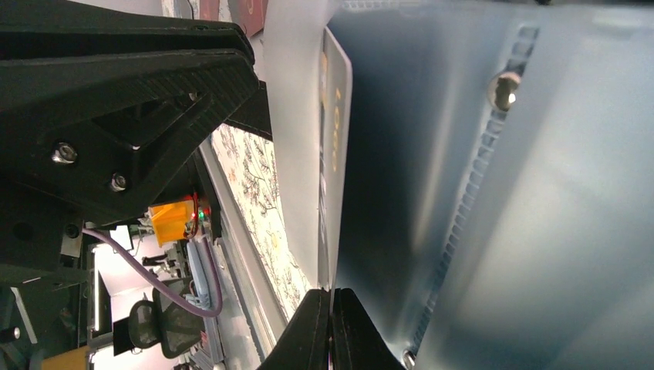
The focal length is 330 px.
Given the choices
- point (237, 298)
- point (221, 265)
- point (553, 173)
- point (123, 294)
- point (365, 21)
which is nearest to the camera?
point (553, 173)

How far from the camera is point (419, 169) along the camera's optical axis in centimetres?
7.9

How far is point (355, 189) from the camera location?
0.104 metres

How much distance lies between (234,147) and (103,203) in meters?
0.137

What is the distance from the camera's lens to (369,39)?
0.266 feet

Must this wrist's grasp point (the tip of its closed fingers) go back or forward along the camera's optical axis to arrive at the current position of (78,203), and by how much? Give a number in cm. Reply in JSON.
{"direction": "forward", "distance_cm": 1.8}

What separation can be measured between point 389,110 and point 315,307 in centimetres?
5.1

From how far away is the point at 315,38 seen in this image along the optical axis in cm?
9.4

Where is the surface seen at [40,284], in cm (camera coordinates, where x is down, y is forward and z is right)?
(3.3, 11.3, -9.9)

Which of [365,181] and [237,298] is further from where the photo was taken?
[237,298]

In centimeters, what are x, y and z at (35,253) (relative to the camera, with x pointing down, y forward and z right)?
(2.2, 10.8, -9.7)

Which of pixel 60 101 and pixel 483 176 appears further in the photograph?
pixel 60 101

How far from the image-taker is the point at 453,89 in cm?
6.5

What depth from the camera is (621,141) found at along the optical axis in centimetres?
4.2

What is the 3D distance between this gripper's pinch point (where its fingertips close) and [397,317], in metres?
0.020

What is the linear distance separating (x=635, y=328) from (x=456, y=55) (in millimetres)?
53

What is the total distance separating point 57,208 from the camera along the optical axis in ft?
0.375

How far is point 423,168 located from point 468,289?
0.094ft

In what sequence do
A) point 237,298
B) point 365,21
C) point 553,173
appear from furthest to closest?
1. point 237,298
2. point 365,21
3. point 553,173

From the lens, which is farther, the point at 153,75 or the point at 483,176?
the point at 153,75

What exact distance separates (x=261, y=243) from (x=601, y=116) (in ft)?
0.689

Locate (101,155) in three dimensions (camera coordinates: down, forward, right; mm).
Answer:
(-11, 115, -79)

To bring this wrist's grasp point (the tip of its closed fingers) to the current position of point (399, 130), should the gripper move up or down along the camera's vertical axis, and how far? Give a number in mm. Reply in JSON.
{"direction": "up", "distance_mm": 48}

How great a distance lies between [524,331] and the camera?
0.063 m

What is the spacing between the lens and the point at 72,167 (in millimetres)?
106

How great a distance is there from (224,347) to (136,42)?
58.3 cm

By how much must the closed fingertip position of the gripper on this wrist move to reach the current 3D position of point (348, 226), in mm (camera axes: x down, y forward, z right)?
(-21, 16, 5)
